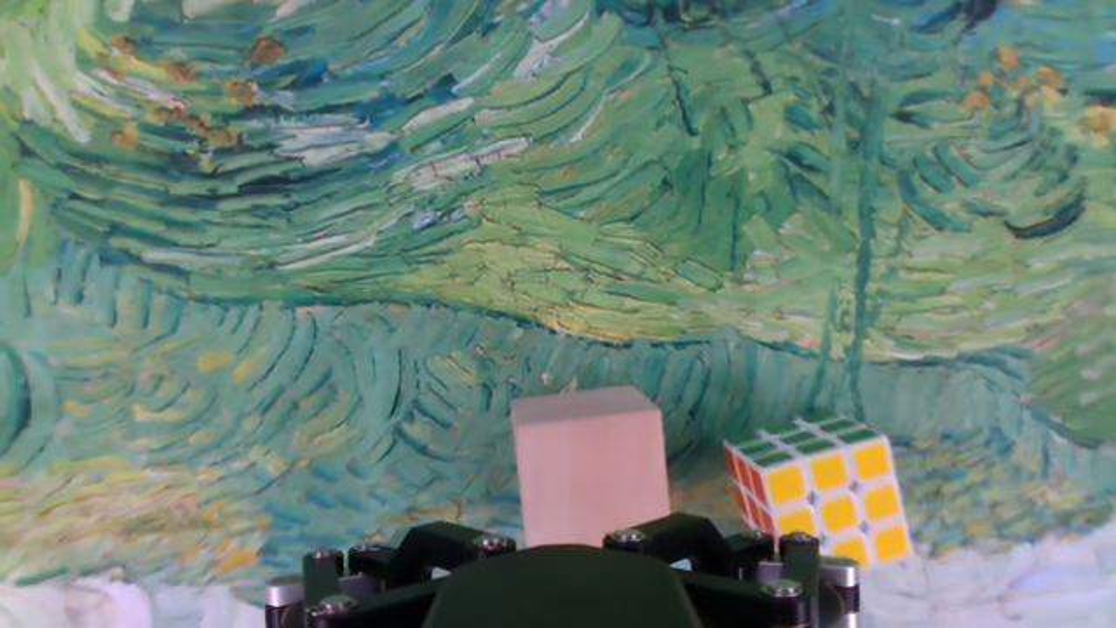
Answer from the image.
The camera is 36.1 cm above the table.
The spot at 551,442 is 5.6 cm above the table.
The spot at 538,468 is 5.5 cm above the table.
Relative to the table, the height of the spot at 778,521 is 5.4 cm.
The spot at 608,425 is 5.7 cm above the table.
